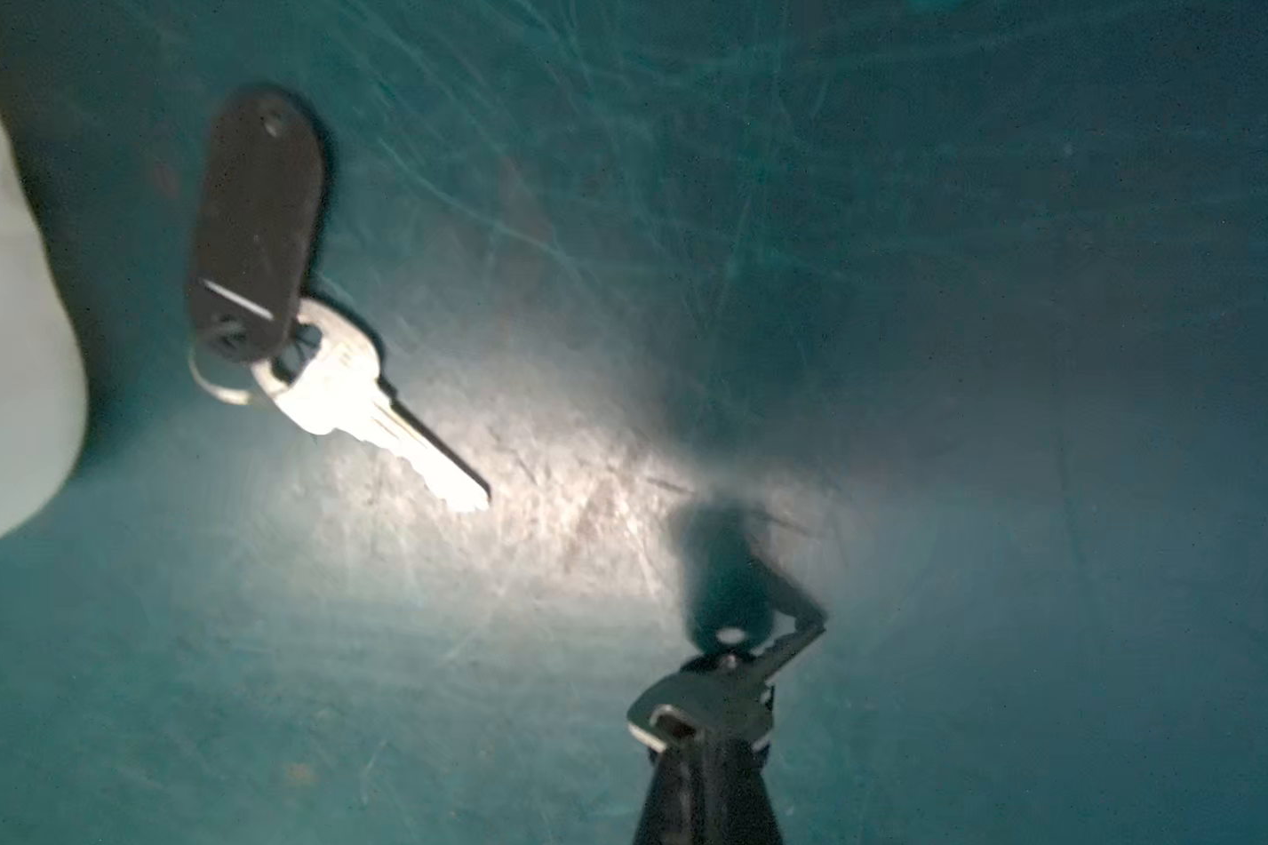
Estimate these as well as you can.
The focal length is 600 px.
Moving the black-tagged key at pixel column 261, row 189 which way, right or left, would make it less off-centre in the picture?
A) left
B) right
B

If the items were listed from top to bottom as they appear in the image, would the black-tagged key at pixel column 261, row 189 come before the silver key at pixel column 333, row 400?
A) yes
B) no
A

Would a gripper nudging the silver key at pixel column 333, row 400 straight to the image's vertical midline push it right or left?
A) right
B) left
A

If this photo were placed immediately to the right of another photo, would the silver key at pixel column 333, row 400 be closer to the join than to this photo's outer edge?
A) yes
B) no
A

